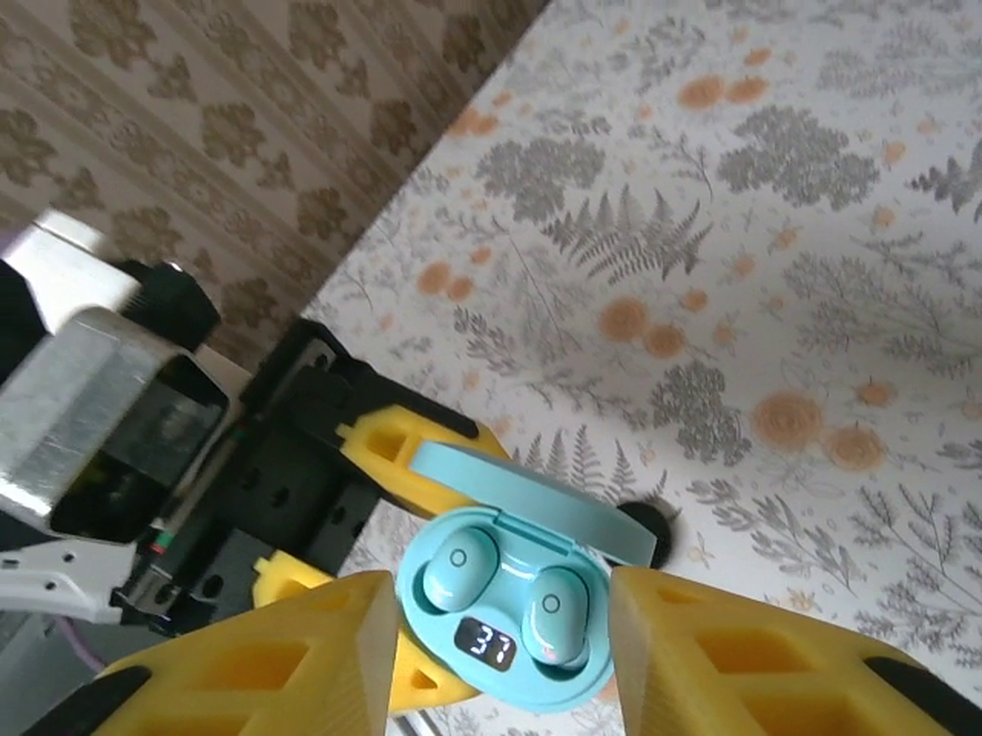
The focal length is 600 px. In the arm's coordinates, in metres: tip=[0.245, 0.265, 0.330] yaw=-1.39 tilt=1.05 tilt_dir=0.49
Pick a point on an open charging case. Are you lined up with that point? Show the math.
Open charging case: pixel (502, 637)
Going straight down, the gripper lands at: (764, 682)
Error right in the image ≈ -0.026 m
Error up in the image ≈ 0.001 m
Image right, in the arm's axes = (cos(yaw), sin(yaw)) = (cos(-1.39), sin(-1.39)) = (0.180, -0.984)
Image up, in the arm's axes = (-sin(yaw), cos(yaw)) = (0.984, 0.180)
Move = error right × image right + error up × image up = -0.026 × (0.180, -0.984) + 0.001 × (0.984, 0.180) = (-0.004, 0.026) m
New position = tip + move = (0.245, 0.265) + (-0.004, 0.026) = (0.241, 0.291) m
Length of the move = √((-0.004)² + 0.026²) = 0.026 m
Lined up (within 0.02 m)? 0.026 ≥ 0.02, so no
